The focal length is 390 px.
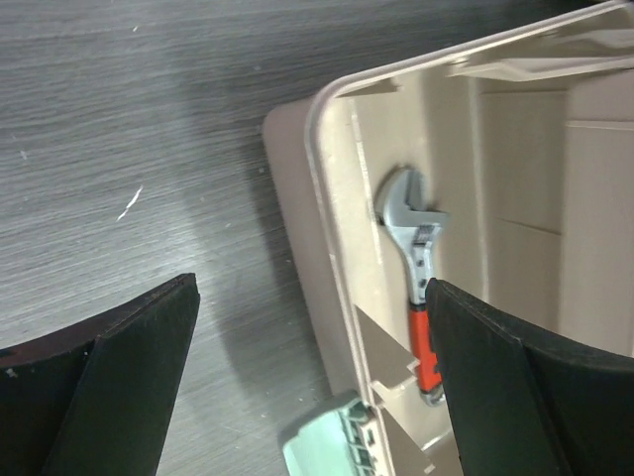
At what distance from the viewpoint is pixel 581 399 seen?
63mm

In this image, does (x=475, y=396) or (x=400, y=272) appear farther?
(x=400, y=272)

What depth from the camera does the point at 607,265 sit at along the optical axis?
205 millimetres

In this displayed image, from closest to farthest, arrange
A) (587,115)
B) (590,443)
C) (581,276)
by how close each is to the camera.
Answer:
(590,443), (587,115), (581,276)

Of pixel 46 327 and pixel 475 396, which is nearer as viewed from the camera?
pixel 475 396

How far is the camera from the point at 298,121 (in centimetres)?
16.0

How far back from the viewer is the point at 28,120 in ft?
0.644

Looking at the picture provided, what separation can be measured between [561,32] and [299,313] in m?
0.244

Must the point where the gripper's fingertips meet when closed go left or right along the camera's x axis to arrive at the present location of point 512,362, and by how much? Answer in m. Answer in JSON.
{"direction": "right", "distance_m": 0.045}

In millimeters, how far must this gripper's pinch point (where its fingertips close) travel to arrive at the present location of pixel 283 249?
137

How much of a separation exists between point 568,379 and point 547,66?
0.569 ft

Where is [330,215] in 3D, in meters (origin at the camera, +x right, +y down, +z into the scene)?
(0.005, -0.010, 0.164)

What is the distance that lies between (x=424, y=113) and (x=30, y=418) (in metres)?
0.298

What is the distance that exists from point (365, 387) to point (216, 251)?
13.0cm

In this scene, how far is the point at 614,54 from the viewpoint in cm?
18.8

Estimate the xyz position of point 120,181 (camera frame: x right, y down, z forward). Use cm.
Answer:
(-11.4, -3.3, 22.4)

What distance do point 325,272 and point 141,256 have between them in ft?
0.401

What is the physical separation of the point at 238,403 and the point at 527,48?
0.304m

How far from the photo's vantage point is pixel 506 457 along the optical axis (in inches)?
3.48

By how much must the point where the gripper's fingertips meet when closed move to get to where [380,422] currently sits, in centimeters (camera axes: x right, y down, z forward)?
(3.8, 8.6, 6.8)

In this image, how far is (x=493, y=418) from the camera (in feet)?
0.307

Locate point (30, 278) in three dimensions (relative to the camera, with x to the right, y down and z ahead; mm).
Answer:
(-162, 22, 217)

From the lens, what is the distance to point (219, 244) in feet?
0.858

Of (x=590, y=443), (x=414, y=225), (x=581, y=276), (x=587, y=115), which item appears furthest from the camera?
(x=414, y=225)

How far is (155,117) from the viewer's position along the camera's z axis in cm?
22.2

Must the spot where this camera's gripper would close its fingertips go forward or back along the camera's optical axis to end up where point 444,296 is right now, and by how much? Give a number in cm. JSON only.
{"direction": "back", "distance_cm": 2.0}

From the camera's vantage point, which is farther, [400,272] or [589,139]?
[400,272]
